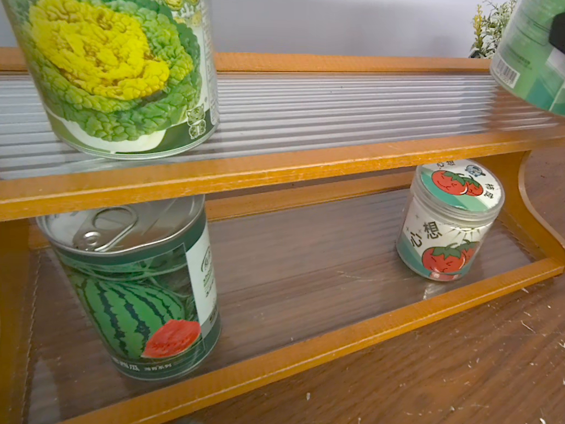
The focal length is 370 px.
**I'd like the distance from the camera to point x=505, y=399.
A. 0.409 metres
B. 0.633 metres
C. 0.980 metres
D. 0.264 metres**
D

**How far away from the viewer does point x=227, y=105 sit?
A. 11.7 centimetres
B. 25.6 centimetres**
B

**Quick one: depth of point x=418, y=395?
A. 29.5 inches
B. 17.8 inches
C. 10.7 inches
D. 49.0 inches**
C

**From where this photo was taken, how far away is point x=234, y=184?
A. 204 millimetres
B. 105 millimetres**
A

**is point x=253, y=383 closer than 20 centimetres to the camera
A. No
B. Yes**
A

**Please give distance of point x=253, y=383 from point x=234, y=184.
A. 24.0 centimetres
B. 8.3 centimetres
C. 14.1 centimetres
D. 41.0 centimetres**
C

